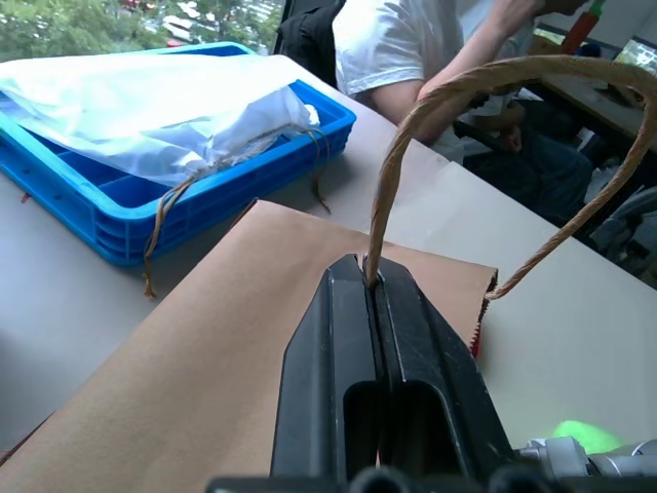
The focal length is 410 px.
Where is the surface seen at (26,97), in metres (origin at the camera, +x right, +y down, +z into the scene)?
(-0.236, -0.119, 0.316)

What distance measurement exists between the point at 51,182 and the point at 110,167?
0.146 ft

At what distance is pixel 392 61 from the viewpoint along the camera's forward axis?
780mm

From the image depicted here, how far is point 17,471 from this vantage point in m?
0.124

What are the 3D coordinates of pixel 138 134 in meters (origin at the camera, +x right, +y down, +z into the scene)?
(-0.155, -0.094, 0.332)

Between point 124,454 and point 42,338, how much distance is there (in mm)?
184

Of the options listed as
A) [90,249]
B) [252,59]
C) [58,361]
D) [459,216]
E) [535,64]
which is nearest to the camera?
[535,64]

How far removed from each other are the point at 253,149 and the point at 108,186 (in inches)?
5.60

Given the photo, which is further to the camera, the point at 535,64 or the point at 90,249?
the point at 90,249

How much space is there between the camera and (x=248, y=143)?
40.2cm

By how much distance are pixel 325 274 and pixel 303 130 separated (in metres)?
0.416

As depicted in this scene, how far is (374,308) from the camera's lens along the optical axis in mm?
73

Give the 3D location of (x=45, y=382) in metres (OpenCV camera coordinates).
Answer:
(-0.173, 0.083, 0.248)

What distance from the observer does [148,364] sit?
0.147 meters

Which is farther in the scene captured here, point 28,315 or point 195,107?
point 195,107

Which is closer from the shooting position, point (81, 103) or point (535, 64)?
point (535, 64)

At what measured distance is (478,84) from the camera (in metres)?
0.072

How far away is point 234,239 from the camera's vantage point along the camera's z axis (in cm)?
18.6

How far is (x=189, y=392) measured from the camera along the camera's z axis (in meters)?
0.142

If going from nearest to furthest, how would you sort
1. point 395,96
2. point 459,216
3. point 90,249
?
1. point 90,249
2. point 459,216
3. point 395,96

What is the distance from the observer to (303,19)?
0.905m

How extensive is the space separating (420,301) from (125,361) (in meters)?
0.121

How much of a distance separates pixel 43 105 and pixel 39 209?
3.24 inches
